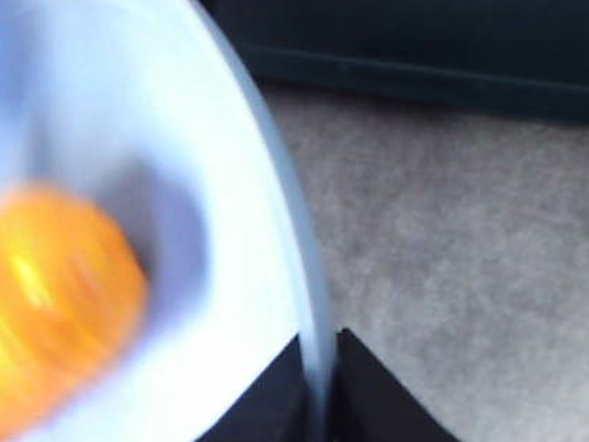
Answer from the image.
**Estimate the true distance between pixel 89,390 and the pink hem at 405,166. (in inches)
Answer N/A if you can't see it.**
N/A

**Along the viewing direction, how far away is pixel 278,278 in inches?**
That's 5.1 inches.

